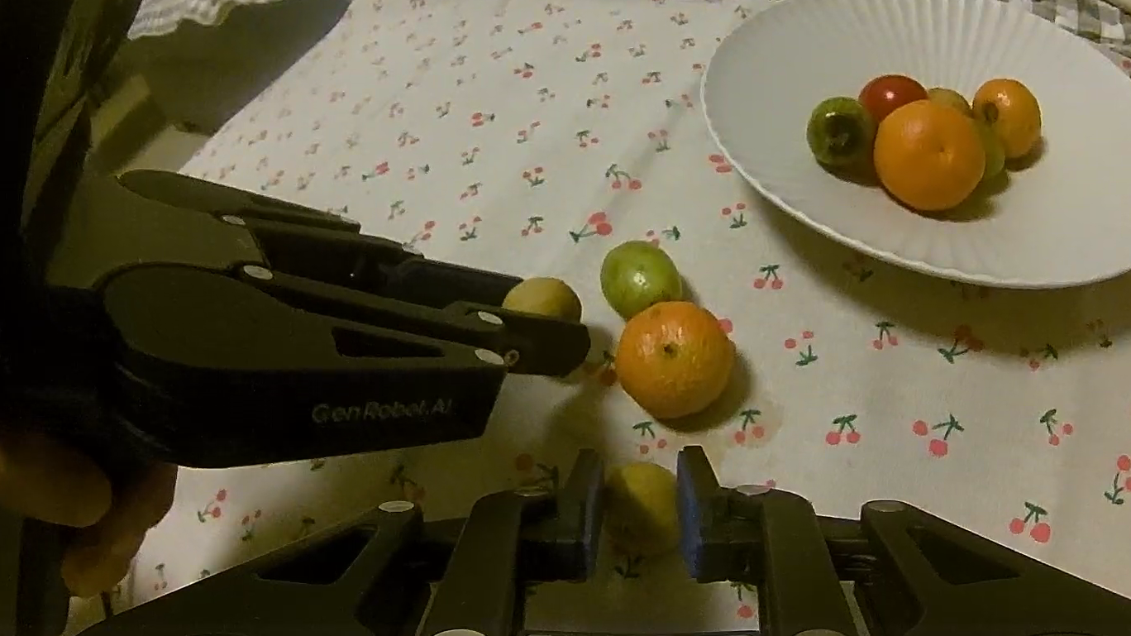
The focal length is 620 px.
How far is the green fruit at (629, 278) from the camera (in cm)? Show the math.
Physical span: about 2.8 cm
Opposite edges: (602, 290), (672, 262)
Span in the image = sqrt((672 - 602)^2 + (290 - 262)^2) = 75 px
Depth = focal length * physical span / span in the image = 620 * 2.8 / 75 = 23.1 cm
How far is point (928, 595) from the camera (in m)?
0.063
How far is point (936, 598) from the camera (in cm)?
6.2
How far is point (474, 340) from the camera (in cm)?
14.8
